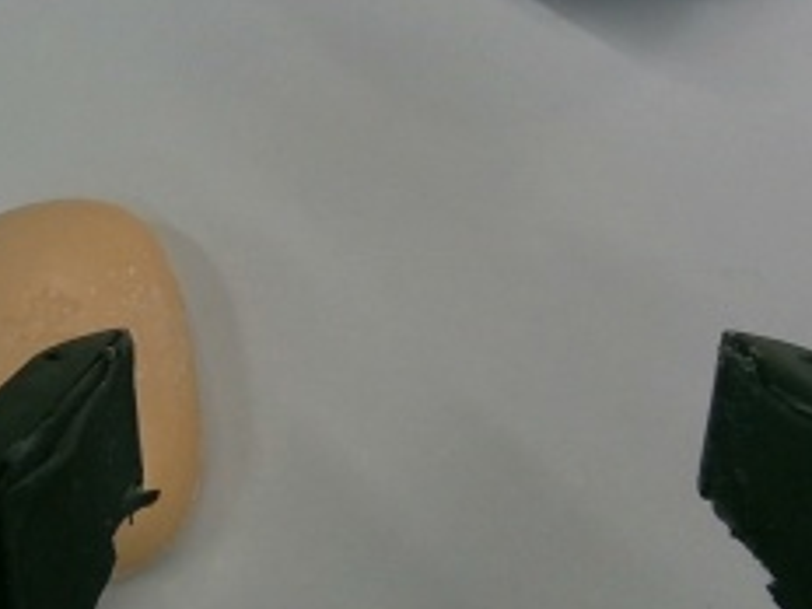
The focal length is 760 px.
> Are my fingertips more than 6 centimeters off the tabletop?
yes
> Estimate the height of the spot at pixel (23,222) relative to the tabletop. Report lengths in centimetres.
2.1 centimeters
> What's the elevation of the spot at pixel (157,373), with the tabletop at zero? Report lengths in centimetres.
2.1 centimeters
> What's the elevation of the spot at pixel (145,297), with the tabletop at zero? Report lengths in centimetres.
2.1 centimeters
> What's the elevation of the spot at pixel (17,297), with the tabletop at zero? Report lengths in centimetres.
2.5 centimeters
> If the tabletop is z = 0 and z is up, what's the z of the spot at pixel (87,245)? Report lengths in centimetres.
2.2 centimeters
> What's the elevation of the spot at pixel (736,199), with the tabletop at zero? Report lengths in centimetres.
0.0 centimeters
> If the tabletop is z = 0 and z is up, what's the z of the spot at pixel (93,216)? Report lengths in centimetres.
2.0 centimeters
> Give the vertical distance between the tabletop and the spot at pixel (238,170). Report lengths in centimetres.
0.0 centimeters
